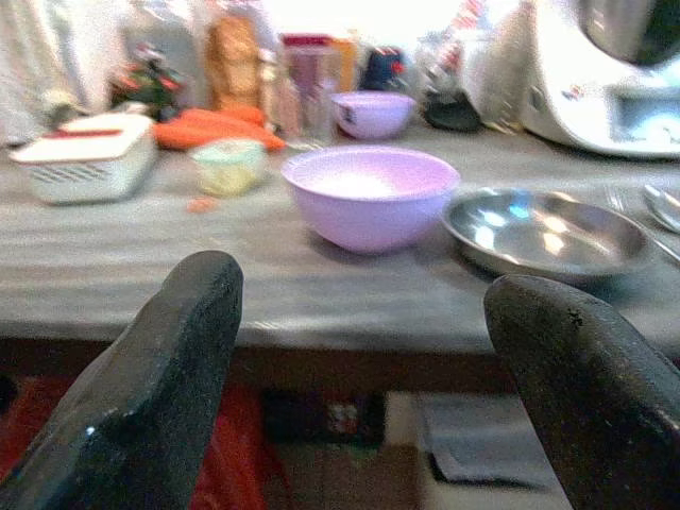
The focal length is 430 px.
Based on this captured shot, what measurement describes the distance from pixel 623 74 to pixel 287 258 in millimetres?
581

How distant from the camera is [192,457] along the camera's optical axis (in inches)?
2.86

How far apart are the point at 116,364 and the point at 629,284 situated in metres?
0.357

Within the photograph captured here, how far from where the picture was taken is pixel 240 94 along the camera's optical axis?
0.791 metres

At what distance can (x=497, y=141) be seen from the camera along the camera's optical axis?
2.374ft

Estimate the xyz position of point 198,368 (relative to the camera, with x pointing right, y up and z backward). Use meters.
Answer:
(-0.024, -0.019, -0.072)

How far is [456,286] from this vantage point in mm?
323

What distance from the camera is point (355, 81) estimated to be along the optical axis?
0.819 metres

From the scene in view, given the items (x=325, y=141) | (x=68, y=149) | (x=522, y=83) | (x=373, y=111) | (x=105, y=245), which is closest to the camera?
(x=105, y=245)

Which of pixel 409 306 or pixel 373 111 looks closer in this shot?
pixel 409 306

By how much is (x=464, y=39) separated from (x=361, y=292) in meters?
0.642

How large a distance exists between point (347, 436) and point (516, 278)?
1.021 meters

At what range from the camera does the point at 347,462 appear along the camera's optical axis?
989 mm

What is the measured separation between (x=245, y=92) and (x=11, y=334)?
60.8 centimetres

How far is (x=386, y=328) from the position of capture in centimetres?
28.5

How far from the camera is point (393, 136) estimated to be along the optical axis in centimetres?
75.5

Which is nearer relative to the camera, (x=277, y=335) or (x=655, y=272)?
(x=277, y=335)

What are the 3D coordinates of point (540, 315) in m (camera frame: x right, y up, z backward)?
(0.038, -0.012, -0.083)

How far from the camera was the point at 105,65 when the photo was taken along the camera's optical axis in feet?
2.914

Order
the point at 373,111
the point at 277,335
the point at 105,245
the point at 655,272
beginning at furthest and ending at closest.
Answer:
1. the point at 373,111
2. the point at 105,245
3. the point at 655,272
4. the point at 277,335

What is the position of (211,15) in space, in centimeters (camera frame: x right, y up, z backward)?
(-23.2, 42.2, -75.3)

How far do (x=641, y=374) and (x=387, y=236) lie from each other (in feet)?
0.902

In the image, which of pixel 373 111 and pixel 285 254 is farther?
pixel 373 111
